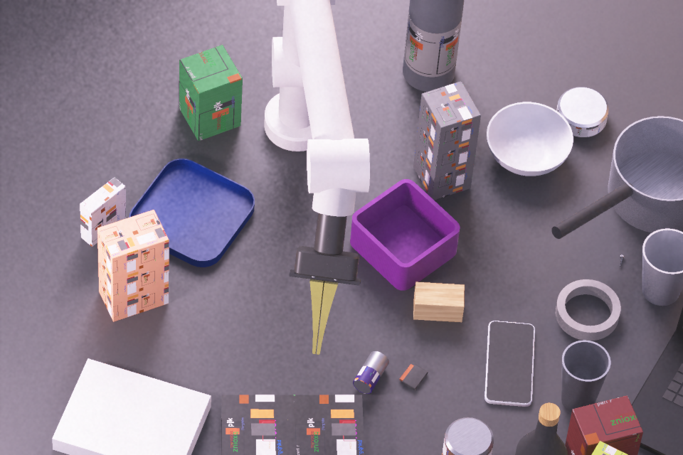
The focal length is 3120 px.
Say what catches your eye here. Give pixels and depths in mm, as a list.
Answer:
- can [583,111]: 5155 mm
- battery [371,372]: 4842 mm

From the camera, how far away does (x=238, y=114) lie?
16.789 feet

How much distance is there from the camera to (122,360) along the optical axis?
15.979 ft

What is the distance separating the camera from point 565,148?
5121 millimetres

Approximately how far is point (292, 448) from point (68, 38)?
89.4 centimetres

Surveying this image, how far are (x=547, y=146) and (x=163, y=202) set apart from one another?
0.643 meters

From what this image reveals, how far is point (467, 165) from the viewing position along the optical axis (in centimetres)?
503.5

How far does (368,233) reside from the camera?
495.3 cm

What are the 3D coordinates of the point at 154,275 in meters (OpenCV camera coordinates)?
(-0.292, 0.075, 4.854)

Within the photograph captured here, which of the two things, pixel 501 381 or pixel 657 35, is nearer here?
pixel 501 381

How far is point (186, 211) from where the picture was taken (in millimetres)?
5037

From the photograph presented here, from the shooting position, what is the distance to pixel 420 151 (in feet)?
16.567

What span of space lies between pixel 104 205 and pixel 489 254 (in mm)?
624

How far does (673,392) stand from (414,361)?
1.336 feet

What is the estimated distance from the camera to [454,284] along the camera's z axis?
4.931m

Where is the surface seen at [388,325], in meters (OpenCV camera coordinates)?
(0.075, 0.155, 4.933)

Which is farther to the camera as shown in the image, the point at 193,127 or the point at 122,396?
the point at 193,127
